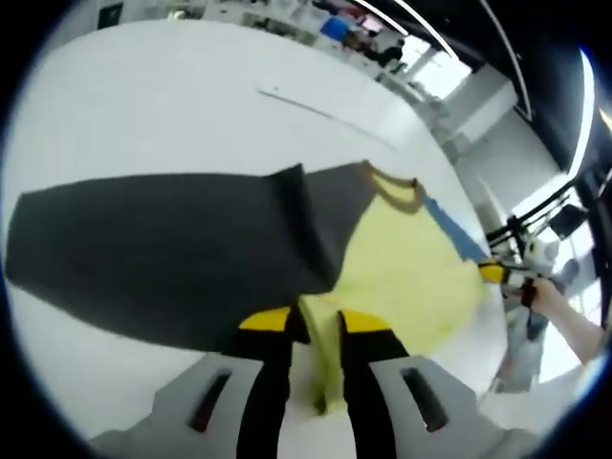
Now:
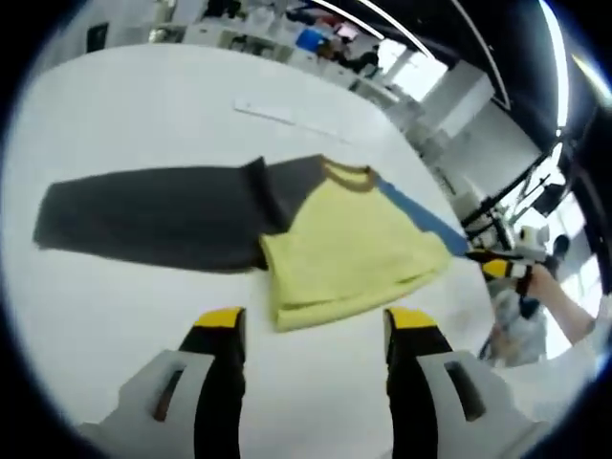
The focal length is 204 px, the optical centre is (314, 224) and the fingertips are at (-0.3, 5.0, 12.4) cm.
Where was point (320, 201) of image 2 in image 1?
[371, 224]
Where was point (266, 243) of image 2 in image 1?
[307, 305]
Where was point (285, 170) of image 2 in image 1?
[328, 182]
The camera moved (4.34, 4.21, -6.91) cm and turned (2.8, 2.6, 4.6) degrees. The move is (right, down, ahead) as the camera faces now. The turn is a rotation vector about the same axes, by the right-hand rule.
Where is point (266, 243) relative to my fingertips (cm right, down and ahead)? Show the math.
In image 1: (307, 305)
Lens distortion: small
Corrected for the turn = (307, 305) rotated by (-2.8, -2.6, -4.6) degrees = (305, 318)
Parallax in y = 318 - 243 = 75 px
Pixels from centre = 318 - 224 = 94 px
Depth = (focal length * move down - pixels from centre * move ahead) / parallax = (204 * 4.21 - 94 * (-6.91)) / 75 = (858.84 - (-649.54)) / 75 = 1508.38 / 75 = 20.1 cm
Right of the camera = (x - centre x) * depth / focal length = (266 - 314) * 20.1 / 204 = -4.7 cm
Down from the camera = (y - centre y) * depth / focal length = (243 - 224) * 20.1 / 204 = 1.9 cm
From the fingertips = (right, down, depth) - fingertips = (-4.7, 1.9, 20.1) - (-0.3, 5.0, 12.4) = (-4.4, -3.1, 7.7) cm
Between the fingers? no
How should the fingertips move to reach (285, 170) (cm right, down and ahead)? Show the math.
In image 1: (328, 182)
Lens distortion: small
Corrected for the turn = (328, 182) rotated by (-2.8, -2.6, -4.6) degrees = (316, 192)
Parallax in x = 316 - 285 = 31 px
Pixels from centre = 316 - 314 = 2 px
Depth = (focal length * move right - pixels from centre * move ahead) / parallax = (204 * 4.34 - 2 * (-6.91)) / 31 = (885.36 - (-13.82)) / 31 = 899.18 / 31 = 29.0 cm
Right of the camera ~ -4.2 cm
Down from the camera ~ -7.9 cm
From the fingertips = (right, down, depth) - fingertips = (-4.2, -7.9, 29.0) - (-0.3, 5.0, 12.4) = (-3.9, -12.9, 16.6) cm
Between the fingers? no
